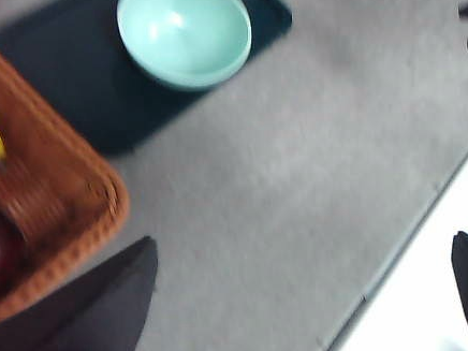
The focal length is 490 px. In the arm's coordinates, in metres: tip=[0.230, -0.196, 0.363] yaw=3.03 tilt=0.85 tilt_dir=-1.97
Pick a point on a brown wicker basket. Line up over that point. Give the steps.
Brown wicker basket: pixel (56, 189)
Going straight down, the gripper lands at: (188, 331)
Gap right in the picture ≈ -0.118 m
Gap up in the picture ≈ 0.105 m
Picture right, in the arm's axes = (cos(yaw), sin(yaw)) = (cos(3.03), sin(3.03)) = (-0.994, 0.111)
Picture up, in the arm's axes = (-sin(yaw), cos(yaw)) = (-0.111, -0.994)
Move = gap right × picture right + gap up × picture up = -0.118 × (-0.994, 0.111) + 0.105 × (-0.111, -0.994) = (0.106, -0.117) m
Goal = tip + move = (0.230, -0.196) + (0.106, -0.117) = (0.336, -0.313) m
Distance to move = √(0.106² + (-0.117)²) = 0.158 m
Lined up before the move (within 0.02 m)? 0.158 ≥ 0.02, so no
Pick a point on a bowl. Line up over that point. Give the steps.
Bowl: pixel (183, 19)
Going straight down, the gripper lands at: (188, 331)
Gap right in the picture ≈ -0.037 m
Gap up in the picture ≈ 0.300 m
Picture right, in the arm's axes = (cos(yaw), sin(yaw)) = (cos(3.03), sin(3.03)) = (-0.994, 0.111)
Picture up, in the arm's axes = (-sin(yaw), cos(yaw)) = (-0.111, -0.994)
Move = gap right × picture right + gap up × picture up = -0.037 × (-0.994, 0.111) + 0.300 × (-0.111, -0.994) = (0.003, -0.302) m
Goal = tip + move = (0.230, -0.196) + (0.003, -0.302) = (0.233, -0.498) m
Distance to move = √(0.003² + (-0.302)²) = 0.302 m
Lined up before the move (within 0.02 m)? 0.302 ≥ 0.02, so no
